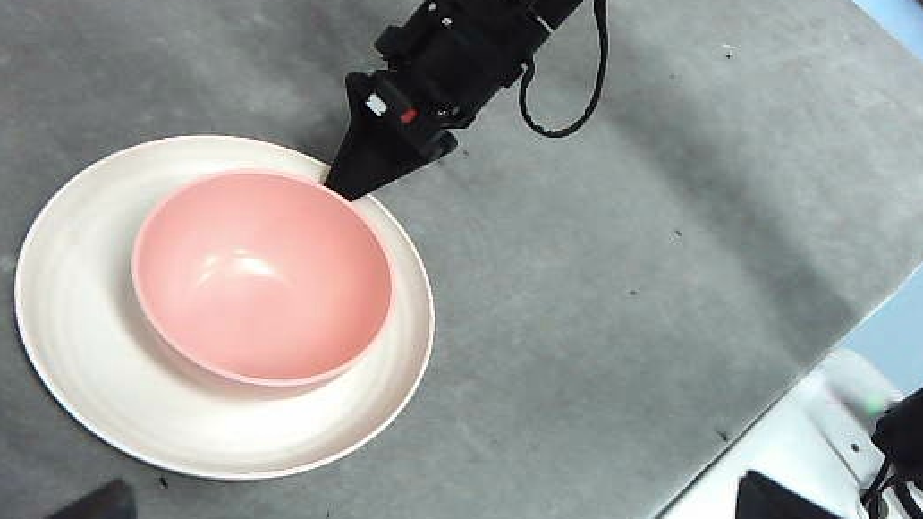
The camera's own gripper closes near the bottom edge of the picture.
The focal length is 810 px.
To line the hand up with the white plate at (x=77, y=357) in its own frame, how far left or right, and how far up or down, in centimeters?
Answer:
Go 16.8 centimeters left and 8.4 centimeters down.
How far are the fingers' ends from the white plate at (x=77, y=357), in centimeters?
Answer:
Roughly 30.4 centimeters.
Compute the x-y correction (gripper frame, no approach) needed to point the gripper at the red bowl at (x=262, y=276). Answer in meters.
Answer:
Go 0.096 meters left and 0.068 meters down.
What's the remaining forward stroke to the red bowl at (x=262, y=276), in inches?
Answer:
Looks like 12.2 inches.
